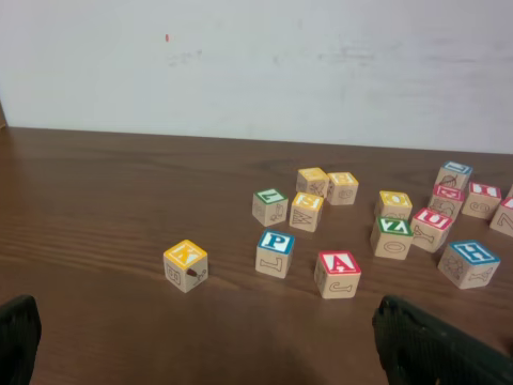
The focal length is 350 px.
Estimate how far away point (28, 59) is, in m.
0.628
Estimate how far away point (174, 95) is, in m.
0.608
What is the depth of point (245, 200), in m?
0.449
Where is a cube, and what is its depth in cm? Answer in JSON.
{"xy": [469, 263], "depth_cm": 30.1}
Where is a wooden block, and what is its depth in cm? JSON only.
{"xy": [277, 242], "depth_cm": 33.1}
